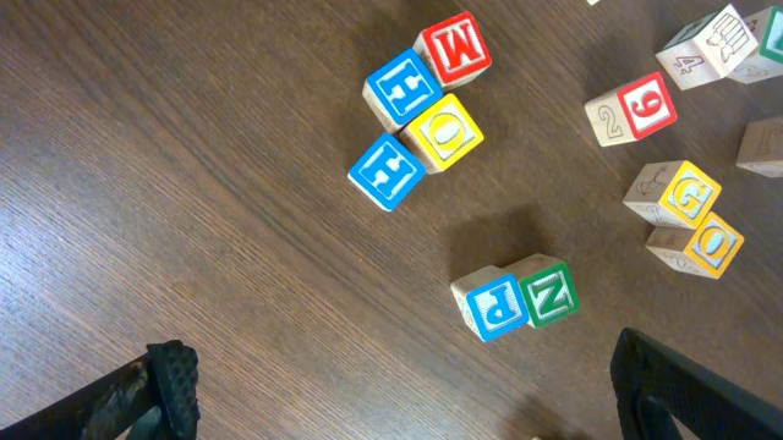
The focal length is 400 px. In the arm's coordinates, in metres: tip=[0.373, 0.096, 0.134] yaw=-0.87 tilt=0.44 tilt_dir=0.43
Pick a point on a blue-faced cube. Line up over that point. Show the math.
Blue-faced cube: pixel (387, 172)
Where the gripper would land: (359, 270)
Offset right in the picture ≈ 0.012 m
Offset up in the picture ≈ 0.055 m
Picture right, in the arm's axes = (cos(yaw), sin(yaw)) = (cos(-0.87), sin(-0.87)) = (0.645, -0.764)
Picture up, in the arm's axes = (-sin(yaw), cos(yaw)) = (0.764, 0.645)
Move = offset right · picture right + offset up · picture up = 0.012 · (0.645, -0.764) + 0.055 · (0.764, 0.645) = (0.050, 0.026) m
Goal = tip + move = (0.373, 0.096) + (0.050, 0.026) = (0.423, 0.122) m
Length of the move = √(0.050² + 0.026²) = 0.056 m
Lined up to begin with (within 0.02 m)? 0.056 ≥ 0.02, so no
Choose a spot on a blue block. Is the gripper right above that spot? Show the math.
Blue block: pixel (496, 301)
Where the gripper would land: (359, 270)
Offset right in the picture ≈ 0.073 m
Offset up in the picture ≈ -0.013 m
Picture right, in the arm's axes = (cos(yaw), sin(yaw)) = (cos(-0.87), sin(-0.87)) = (0.645, -0.764)
Picture up, in the arm's axes = (-sin(yaw), cos(yaw)) = (0.764, 0.645)
Move = offset right · picture right + offset up · picture up = 0.073 · (0.645, -0.764) + (-0.013) · (0.764, 0.645) = (0.037, -0.064) m
Goal = tip + move = (0.373, 0.096) + (0.037, -0.064) = (0.410, 0.032) m
Length of the move = √(0.037² + (-0.064)²) = 0.074 m
Lined up (within 0.02 m)? 0.074 ≥ 0.02, so no
